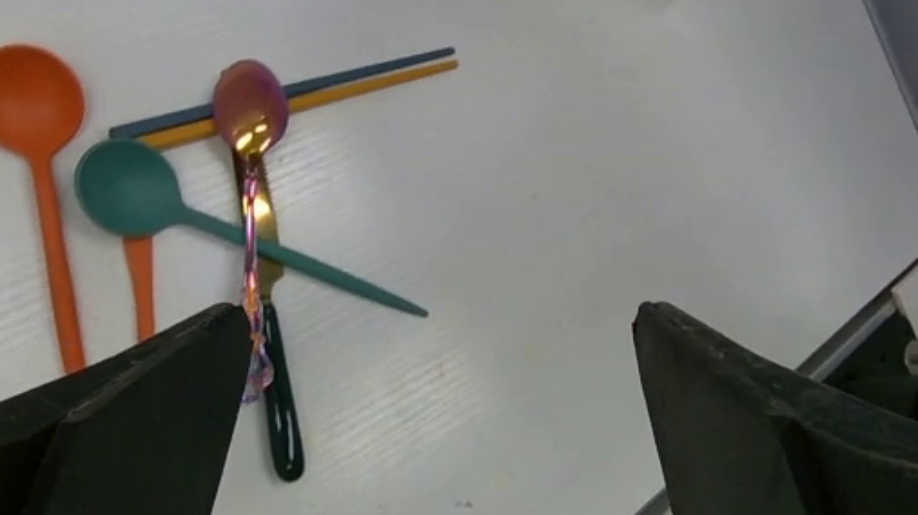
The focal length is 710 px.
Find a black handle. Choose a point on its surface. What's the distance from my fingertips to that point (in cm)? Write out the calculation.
Where the fingertips would meet: at (441, 316), depth: about 14.9 cm
Black handle: at (276, 399), depth: about 32.6 cm
Ahead = object depth - fingertip depth = 32.6 - 14.9 = 17.7 cm
Right of the fingertips: about -8.3 cm
Down from the fingertips: about 5.8 cm
Distance = sqrt(ahead^2 + right^2 + down^2) = sqrt(17.7^2 + (-8.3)^2 + 5.8^2) = 20.4 cm
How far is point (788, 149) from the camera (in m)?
0.538
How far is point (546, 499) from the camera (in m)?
0.394
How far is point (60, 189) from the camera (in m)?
0.303
